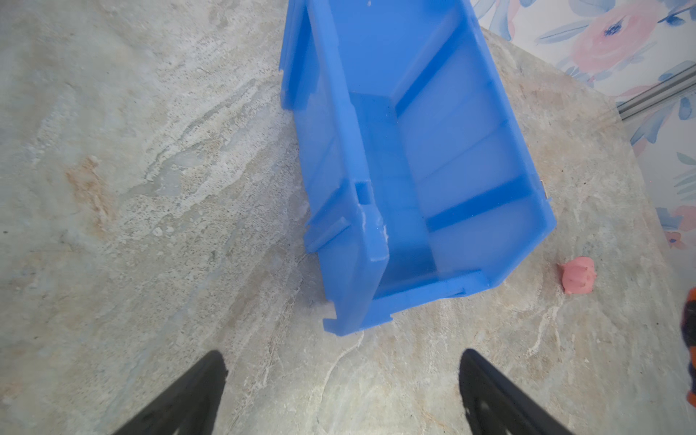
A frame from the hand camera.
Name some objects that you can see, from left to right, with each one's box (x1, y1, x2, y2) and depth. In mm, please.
blue plastic bin: [281, 0, 555, 335], 266 mm
small pink toy: [559, 256, 597, 294], 319 mm

